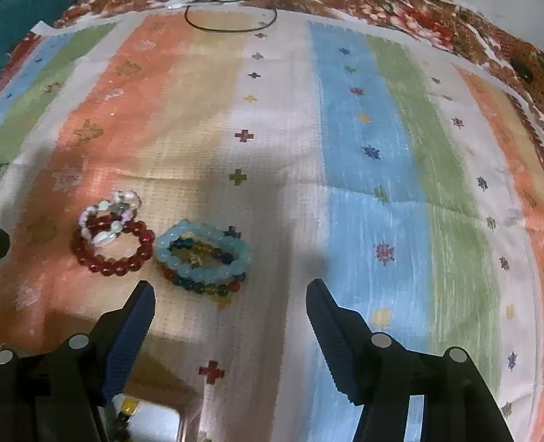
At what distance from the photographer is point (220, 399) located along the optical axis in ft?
0.578

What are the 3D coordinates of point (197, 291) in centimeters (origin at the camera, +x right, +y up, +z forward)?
(-5.8, -5.7, 21.3)

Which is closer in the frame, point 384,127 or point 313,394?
point 313,394

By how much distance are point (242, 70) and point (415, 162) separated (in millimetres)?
252

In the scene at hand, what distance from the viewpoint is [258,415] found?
17.2 centimetres

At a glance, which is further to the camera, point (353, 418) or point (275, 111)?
point (275, 111)

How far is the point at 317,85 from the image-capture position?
0.339 m

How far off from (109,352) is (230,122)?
0.896 ft

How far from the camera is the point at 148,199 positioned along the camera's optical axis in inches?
9.60

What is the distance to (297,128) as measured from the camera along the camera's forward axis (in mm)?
297

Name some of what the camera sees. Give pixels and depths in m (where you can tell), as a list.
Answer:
- striped cloth [373,148]: 0.297 m
- red bead bracelet [113,248]

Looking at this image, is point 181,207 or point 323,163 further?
point 323,163

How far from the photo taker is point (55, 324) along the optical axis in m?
0.176

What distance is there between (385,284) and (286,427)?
14.2 centimetres

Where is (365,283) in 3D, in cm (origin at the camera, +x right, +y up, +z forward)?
(8.0, -5.2, 22.6)

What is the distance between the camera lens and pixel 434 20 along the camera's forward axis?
0.505 meters

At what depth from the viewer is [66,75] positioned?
1.056 feet

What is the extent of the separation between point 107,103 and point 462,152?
0.488 m
